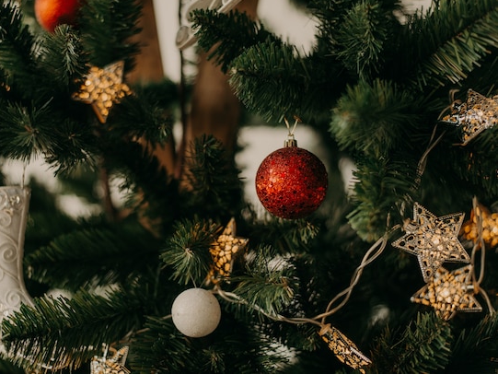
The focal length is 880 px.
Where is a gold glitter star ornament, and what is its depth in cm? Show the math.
Pixel: (433, 239)
Opposite edges: (404, 223), (469, 262)
Size in pixels = √((469 - 404)² + (262 - 223)²) = 76 px
True size ≈ 5.8 cm
Distance = focal length × true size / size in pixels = 880 × 5.8 / 76 = 67.2 cm
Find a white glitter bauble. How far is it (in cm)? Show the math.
Pixel: (196, 312)
Opposite edges: (191, 288), (201, 336)
Size in pixels = √((201 - 191)² + (336 - 288)²) = 49 px
True size ≈ 3.9 cm
Distance = focal length × true size / size in pixels = 880 × 3.9 / 49 = 70.0 cm
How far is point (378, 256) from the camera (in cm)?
81.7
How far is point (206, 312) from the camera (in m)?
0.709
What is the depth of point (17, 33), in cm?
73.5
